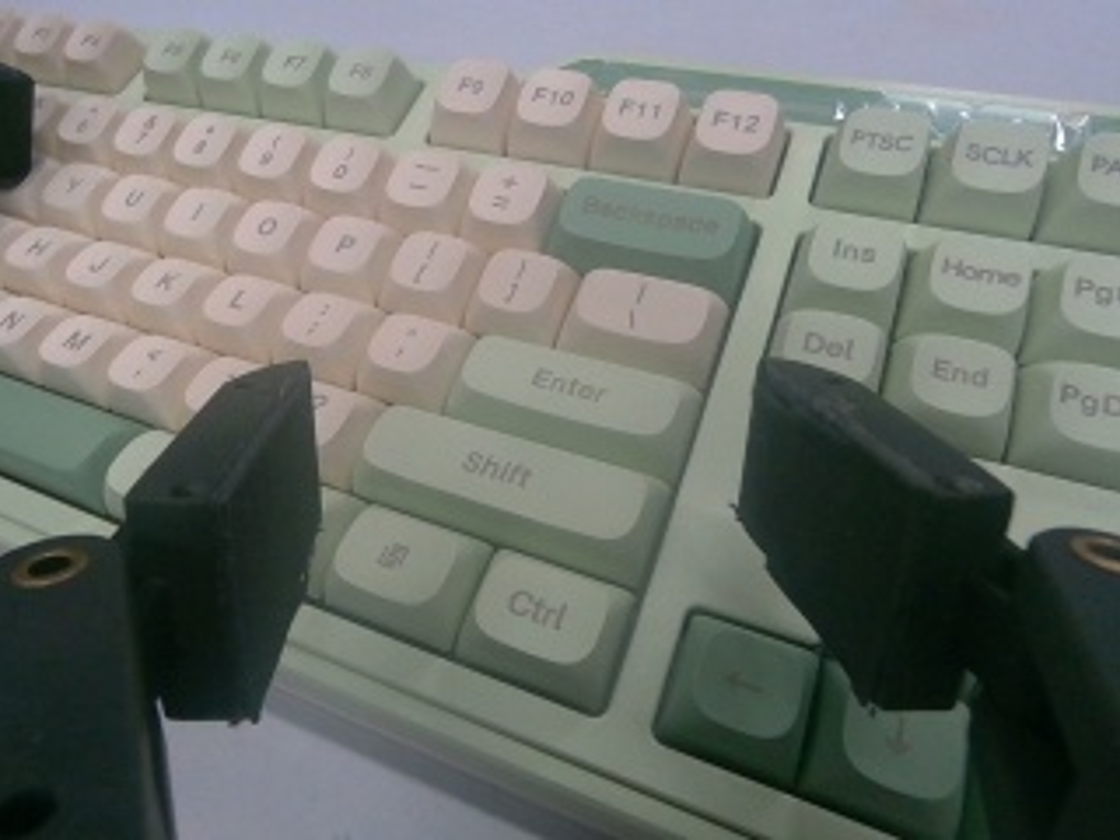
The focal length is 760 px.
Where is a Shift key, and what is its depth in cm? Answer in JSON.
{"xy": [547, 502], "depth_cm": 11.7}
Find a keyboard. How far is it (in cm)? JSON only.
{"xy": [533, 250], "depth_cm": 14.9}
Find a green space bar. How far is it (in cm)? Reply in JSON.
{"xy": [33, 435], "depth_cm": 14.2}
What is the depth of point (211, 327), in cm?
14.9
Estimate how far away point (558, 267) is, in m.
0.141
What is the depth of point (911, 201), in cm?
13.7
